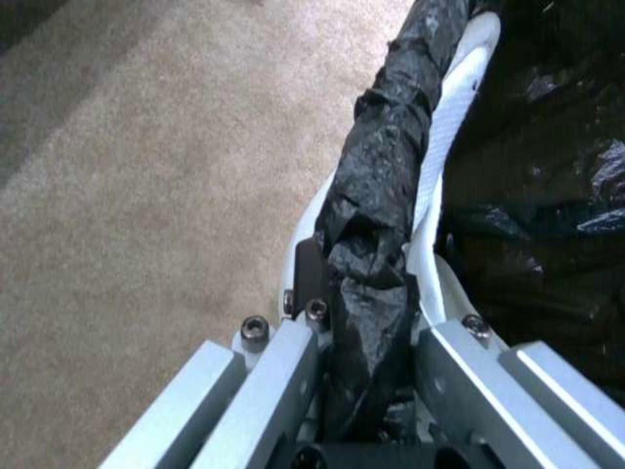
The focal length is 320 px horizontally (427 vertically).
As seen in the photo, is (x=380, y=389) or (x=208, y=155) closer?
(x=380, y=389)

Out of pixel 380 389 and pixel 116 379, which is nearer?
pixel 380 389

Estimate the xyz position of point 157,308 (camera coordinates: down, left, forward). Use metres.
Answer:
(0.074, 0.201, 0.416)

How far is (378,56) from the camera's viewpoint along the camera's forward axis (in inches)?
27.94

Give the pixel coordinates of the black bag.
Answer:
(381,215)

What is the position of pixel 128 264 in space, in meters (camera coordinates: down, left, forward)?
(0.031, 0.244, 0.424)

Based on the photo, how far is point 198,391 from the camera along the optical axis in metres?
0.071

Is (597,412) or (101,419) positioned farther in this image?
(101,419)

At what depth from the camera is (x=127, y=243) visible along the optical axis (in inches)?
17.02

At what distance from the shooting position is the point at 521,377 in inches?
3.08

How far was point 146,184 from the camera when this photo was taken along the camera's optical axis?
0.467 metres

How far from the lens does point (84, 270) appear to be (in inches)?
16.01

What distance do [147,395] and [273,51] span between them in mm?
503

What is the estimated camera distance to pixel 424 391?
0.092 meters

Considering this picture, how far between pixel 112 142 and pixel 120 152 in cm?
1.6

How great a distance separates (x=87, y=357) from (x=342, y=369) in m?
0.406

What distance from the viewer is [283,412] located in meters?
0.072

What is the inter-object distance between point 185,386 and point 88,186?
1.555 ft
